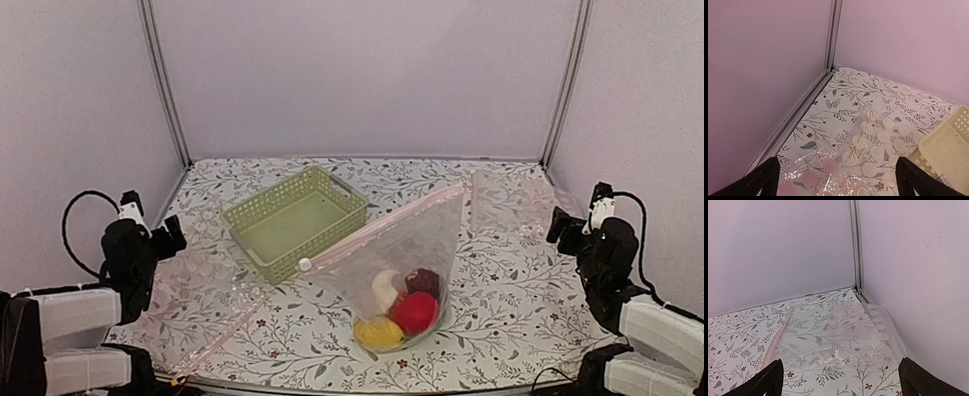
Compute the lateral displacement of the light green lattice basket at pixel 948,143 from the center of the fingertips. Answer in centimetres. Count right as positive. 30
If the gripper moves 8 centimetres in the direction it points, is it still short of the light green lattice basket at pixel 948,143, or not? Yep
